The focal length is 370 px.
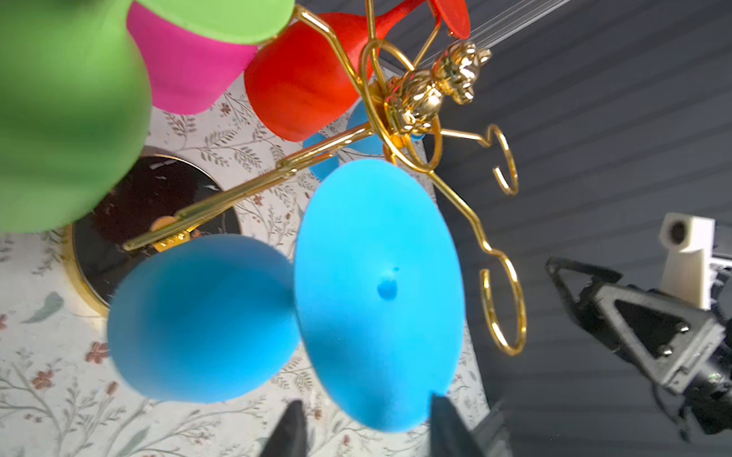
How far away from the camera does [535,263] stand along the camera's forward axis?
2.533 feet

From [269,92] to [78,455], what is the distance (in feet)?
0.956

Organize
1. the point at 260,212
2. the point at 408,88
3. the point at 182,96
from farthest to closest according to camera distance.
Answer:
the point at 260,212, the point at 182,96, the point at 408,88

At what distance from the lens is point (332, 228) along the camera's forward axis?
0.097m

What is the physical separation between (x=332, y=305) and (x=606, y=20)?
2.774 feet

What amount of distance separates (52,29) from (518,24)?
0.855 metres

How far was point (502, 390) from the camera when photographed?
2.687 ft

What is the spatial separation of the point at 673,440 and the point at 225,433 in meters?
0.714

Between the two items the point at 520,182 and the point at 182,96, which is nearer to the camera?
the point at 182,96

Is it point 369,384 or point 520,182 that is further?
point 520,182

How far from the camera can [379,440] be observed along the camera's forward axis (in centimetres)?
52.7

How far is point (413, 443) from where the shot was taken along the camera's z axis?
58.1 centimetres

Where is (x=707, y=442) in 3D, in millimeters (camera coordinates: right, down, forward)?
(544, 317, 615)

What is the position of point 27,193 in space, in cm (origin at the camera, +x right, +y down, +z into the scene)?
(-14.2, -1.4, 15.7)

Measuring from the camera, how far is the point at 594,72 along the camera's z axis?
2.298 ft

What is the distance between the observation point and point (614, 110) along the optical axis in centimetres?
68.1

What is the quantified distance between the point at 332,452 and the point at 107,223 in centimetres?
34.3

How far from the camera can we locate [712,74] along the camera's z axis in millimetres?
597

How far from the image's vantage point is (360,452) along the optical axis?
496mm

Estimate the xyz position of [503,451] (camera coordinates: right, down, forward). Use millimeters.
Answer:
(277, 419, 783)

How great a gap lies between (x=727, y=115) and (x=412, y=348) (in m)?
0.764

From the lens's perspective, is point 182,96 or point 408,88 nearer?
point 408,88

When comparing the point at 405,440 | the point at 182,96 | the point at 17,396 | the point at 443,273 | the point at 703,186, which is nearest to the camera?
the point at 443,273
